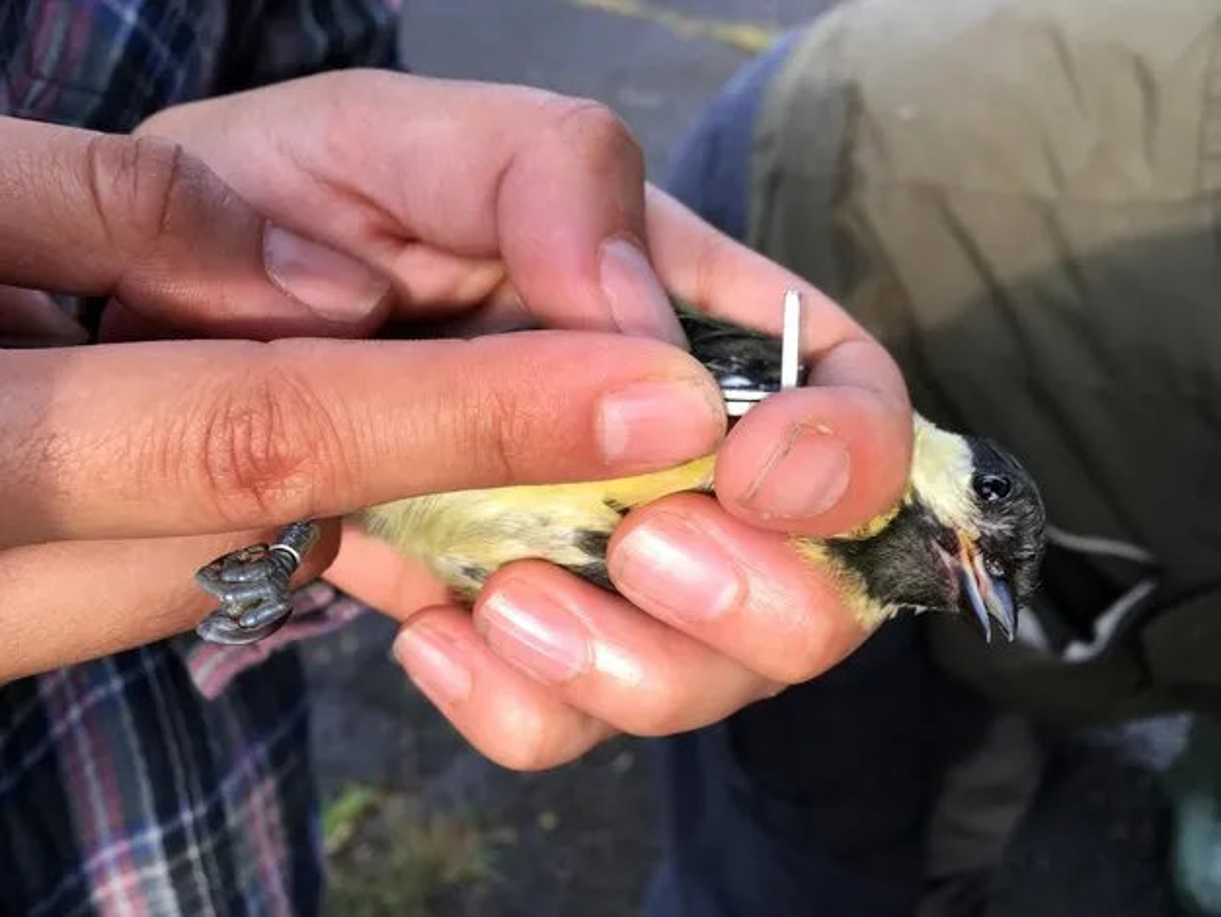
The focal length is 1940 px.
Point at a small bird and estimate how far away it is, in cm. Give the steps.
Location: (572, 525)
Edge pixels: (197, 578), (1040, 508)
Apparent size = √((1040 − 197)² + (578 − 508)²) = 846 px
Real size ≈ 11.0 cm
Depth = focal length × real size ÷ apparent size = 1940 × 11.0 ÷ 846 = 25.2 cm
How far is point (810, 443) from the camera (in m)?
0.222
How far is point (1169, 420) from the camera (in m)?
0.285
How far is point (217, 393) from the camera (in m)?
0.201
